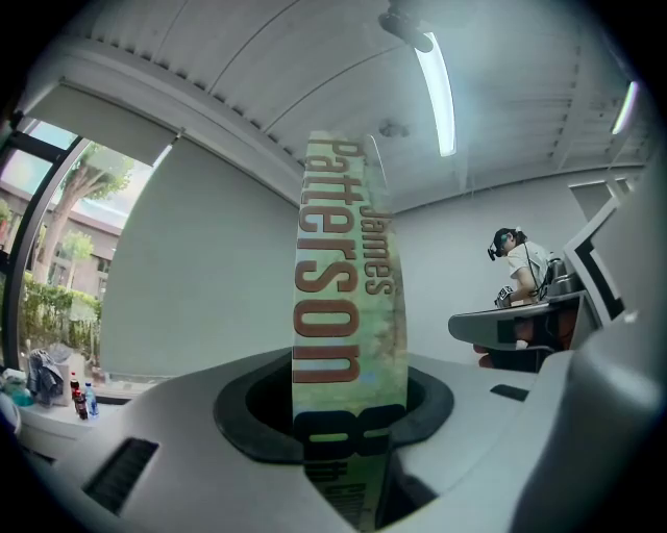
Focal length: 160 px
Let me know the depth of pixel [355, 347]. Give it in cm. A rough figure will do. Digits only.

6

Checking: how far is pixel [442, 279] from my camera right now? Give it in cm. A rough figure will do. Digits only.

195

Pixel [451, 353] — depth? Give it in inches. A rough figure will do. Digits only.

64

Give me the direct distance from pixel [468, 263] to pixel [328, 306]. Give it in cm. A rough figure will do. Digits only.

254

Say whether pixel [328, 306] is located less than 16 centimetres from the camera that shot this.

Yes.

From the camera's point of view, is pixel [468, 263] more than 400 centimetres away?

No.

